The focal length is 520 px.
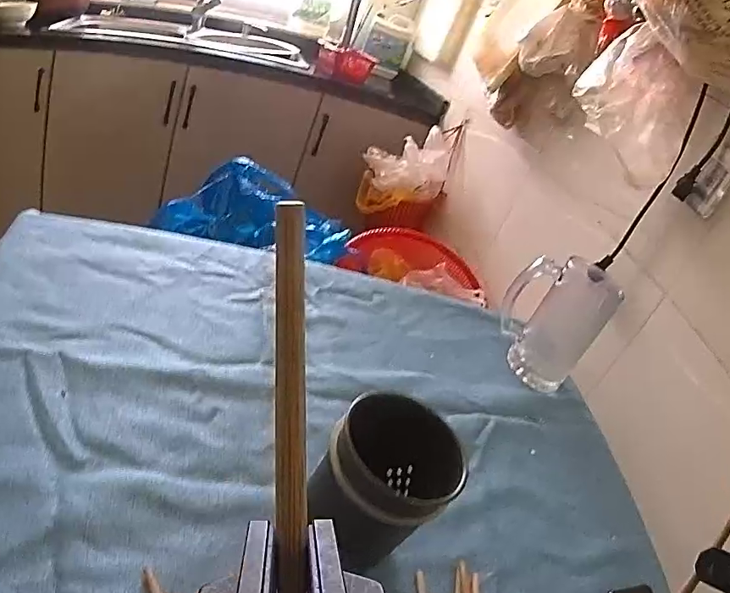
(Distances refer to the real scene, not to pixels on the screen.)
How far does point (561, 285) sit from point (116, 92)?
120.7 cm

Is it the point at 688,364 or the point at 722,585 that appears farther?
the point at 688,364

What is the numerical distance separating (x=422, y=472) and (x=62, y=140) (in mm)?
1386

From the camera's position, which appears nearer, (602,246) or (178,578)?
(178,578)

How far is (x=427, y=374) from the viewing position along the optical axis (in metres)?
0.530

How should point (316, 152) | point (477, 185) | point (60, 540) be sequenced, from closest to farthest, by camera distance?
point (60, 540) < point (477, 185) < point (316, 152)

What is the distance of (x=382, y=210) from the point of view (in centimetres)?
130.5

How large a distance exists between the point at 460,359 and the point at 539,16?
77.7cm

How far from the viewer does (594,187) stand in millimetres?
859

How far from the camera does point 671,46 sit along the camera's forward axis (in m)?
0.563

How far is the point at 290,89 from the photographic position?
133.3 centimetres

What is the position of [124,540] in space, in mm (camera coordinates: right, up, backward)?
(-144, -143, -264)

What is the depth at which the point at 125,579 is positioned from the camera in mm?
244

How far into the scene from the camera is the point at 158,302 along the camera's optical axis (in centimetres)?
45.8

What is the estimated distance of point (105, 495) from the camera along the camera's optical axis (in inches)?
11.13

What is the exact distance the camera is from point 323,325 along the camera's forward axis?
0.526 metres

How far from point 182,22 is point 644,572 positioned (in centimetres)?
188.9

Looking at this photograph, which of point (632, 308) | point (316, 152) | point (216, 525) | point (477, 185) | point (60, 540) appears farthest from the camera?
point (316, 152)

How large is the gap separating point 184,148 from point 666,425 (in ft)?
4.282

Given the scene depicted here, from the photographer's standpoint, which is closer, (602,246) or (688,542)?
(688,542)

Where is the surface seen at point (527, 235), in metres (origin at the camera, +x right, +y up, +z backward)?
(0.329, 0.131, -1.022)

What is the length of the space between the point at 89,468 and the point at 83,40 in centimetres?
126.0

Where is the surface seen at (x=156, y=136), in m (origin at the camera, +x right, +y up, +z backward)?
(-0.552, 0.463, -1.316)
